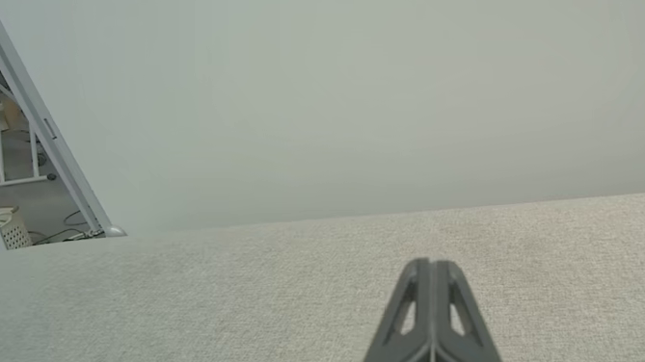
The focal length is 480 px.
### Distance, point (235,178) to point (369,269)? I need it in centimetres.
Approx. 47.1 cm.

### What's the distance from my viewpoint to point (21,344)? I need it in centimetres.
Approx. 41.2 cm.

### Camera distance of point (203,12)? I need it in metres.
Approx. 0.690 m.

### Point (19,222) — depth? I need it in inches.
Approx. 65.9 in.

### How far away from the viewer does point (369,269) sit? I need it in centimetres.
Approx. 37.6 cm.

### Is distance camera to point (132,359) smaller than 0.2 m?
No.

